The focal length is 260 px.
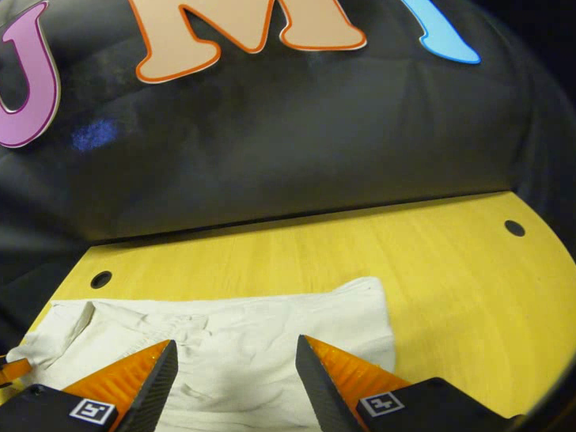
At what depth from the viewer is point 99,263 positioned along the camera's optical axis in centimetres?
44.7

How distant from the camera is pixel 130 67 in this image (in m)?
0.25

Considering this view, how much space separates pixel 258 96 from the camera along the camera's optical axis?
1.081ft

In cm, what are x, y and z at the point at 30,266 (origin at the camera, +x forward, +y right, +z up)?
(41.9, -70.5, -14.3)

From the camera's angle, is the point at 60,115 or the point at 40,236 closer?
the point at 60,115

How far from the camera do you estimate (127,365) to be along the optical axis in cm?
8.9

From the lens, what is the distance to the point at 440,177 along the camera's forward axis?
444 mm

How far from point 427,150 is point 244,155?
0.32m

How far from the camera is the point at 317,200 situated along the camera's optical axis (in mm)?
445

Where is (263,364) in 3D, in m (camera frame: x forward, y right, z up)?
(0.251, -0.019, -0.196)

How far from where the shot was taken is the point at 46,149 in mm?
276

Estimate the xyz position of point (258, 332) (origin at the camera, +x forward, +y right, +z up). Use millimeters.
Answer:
(294, -32, -170)

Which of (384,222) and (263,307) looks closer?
(263,307)

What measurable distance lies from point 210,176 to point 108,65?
268 millimetres

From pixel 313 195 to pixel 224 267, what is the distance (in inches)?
8.29

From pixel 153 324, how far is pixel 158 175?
10.75 inches

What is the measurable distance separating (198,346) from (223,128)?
35.3cm

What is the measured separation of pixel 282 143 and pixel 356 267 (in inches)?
9.80

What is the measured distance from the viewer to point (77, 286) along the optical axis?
375 mm

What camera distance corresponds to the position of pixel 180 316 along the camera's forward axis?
1.065ft

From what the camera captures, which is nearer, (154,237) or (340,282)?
(340,282)
